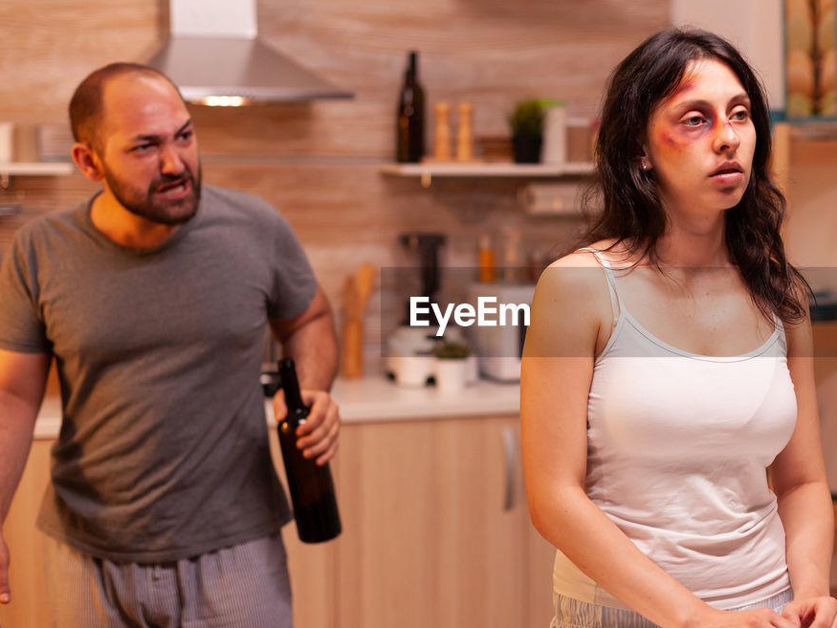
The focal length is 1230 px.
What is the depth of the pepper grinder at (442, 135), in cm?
335.9
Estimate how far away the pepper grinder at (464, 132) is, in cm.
337.7
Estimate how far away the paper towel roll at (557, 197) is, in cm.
348.8
